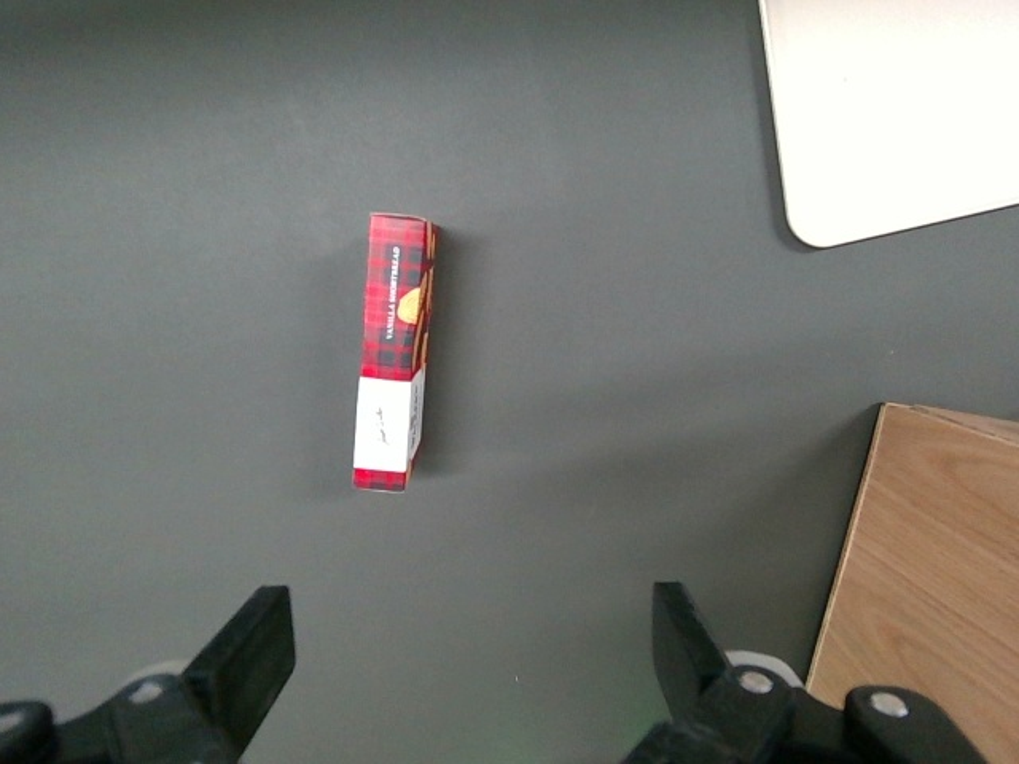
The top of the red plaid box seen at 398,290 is 0.099 m above the work surface.
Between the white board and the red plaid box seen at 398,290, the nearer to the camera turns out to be the red plaid box.
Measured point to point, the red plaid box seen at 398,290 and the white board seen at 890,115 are 0.448 m apart.
